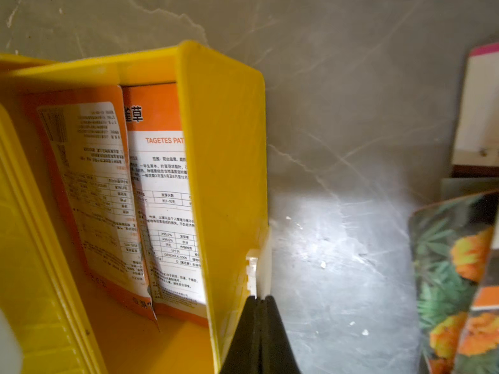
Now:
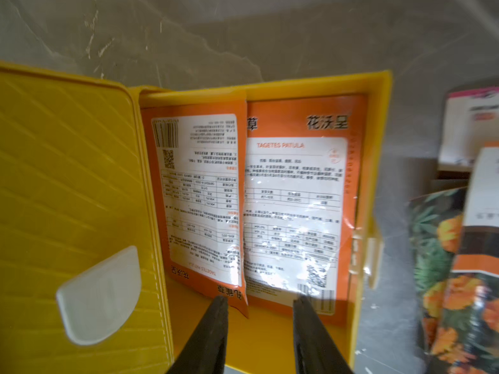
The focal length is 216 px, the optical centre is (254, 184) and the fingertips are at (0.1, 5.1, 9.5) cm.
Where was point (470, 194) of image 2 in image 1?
out of view
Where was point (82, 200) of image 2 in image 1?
out of view
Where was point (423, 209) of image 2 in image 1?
[433, 223]
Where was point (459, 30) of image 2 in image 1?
out of view
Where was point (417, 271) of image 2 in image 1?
[421, 304]
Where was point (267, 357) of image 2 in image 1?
out of view
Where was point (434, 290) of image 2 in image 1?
[445, 327]
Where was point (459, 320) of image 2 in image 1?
[478, 367]
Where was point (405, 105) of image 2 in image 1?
[403, 72]
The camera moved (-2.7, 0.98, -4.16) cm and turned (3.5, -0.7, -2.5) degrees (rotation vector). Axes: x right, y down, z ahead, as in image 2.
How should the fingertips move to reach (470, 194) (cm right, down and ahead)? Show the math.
Match in image 1: out of view, so can't triangulate
Depth ≈ 11.7 cm
Right of the camera = (x - centre x) · depth / focal length = (470 - 254) · 11.7 / 216 = 11.7 cm
Down from the camera = (y - centre y) · depth / focal length = (194 - 184) · 11.7 / 216 = 0.5 cm
From the fingertips = (right, down, depth) - fingertips = (11.7, 0.5, 11.7) - (0.1, 5.1, 9.5) = (11.6, -4.6, 2.2) cm
Between the fingers? no
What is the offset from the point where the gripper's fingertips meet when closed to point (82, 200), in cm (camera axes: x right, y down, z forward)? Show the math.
Match in image 1: out of view, so can't triangulate
Depth ≈ 9.6 cm
Right of the camera = (x - centre x) · depth / focal length = (82 - 254) · 9.6 / 216 = -7.6 cm
Down from the camera = (y - centre y) · depth / focal length = (200 - 184) · 9.6 / 216 = 0.7 cm
From the fingertips = (right, down, depth) - fingertips = (-7.6, 0.7, 9.6) - (0.1, 5.1, 9.5) = (-7.7, -4.4, 0.1) cm
Between the fingers? no
